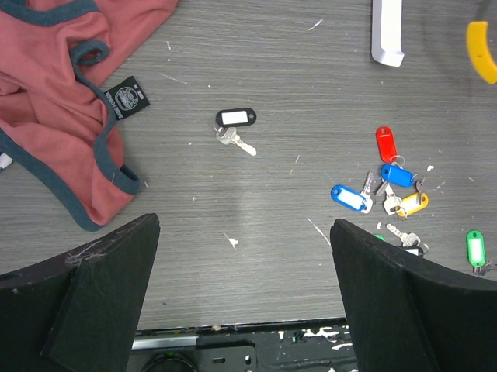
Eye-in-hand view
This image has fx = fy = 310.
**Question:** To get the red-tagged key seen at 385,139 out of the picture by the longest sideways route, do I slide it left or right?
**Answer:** Left

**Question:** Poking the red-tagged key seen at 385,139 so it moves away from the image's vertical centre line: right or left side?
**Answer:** Left

